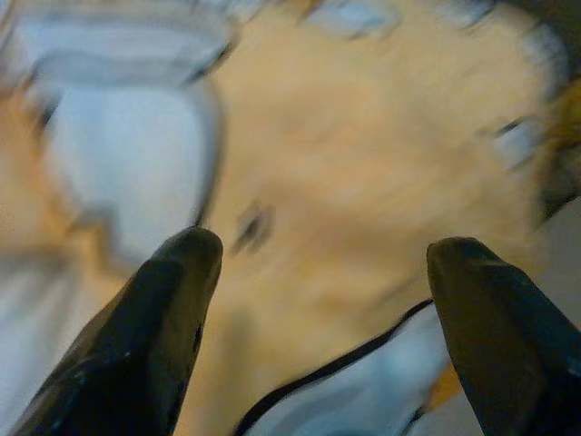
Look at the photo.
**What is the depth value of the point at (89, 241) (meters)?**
The camera is 0.169 m from the point at (89, 241).

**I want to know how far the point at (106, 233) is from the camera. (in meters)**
0.171 m.

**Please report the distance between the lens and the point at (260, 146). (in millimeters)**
That's 212 mm.

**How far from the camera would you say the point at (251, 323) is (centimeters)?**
Depth: 18.2 cm.

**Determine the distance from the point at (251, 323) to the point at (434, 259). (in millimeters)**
Roughly 109 mm.

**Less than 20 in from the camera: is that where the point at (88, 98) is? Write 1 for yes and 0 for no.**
1

